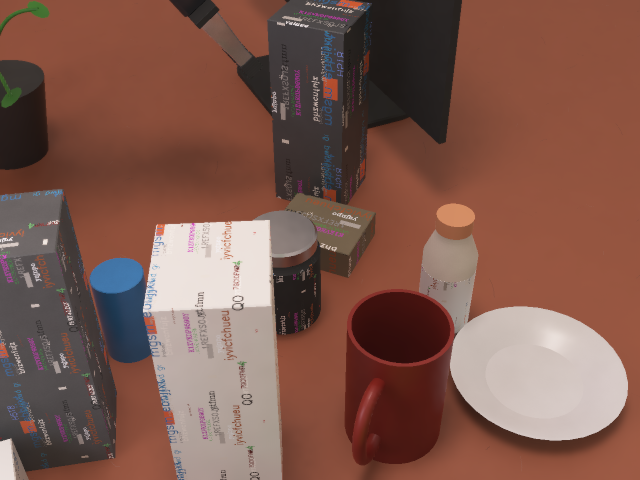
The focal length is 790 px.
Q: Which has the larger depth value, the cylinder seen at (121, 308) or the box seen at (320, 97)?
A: the box
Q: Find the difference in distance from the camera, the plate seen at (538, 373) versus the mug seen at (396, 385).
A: around 120 mm
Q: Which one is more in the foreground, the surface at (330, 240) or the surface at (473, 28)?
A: the surface at (330, 240)
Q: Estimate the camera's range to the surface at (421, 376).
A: around 532 mm
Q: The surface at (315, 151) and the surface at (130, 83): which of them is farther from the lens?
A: the surface at (130, 83)
